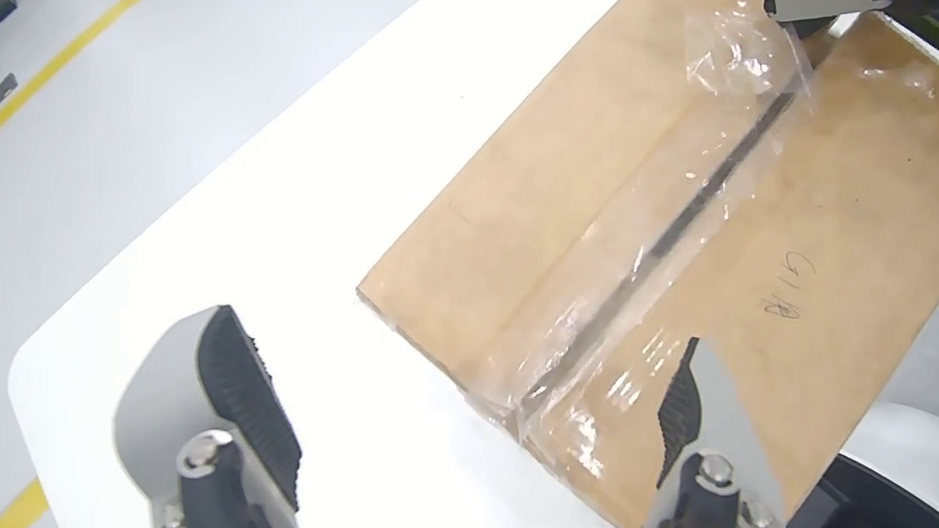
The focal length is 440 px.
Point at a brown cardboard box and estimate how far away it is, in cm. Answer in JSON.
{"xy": [824, 274], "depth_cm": 21.4}
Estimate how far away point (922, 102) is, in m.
0.225
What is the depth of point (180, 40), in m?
1.528
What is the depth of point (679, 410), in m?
0.112
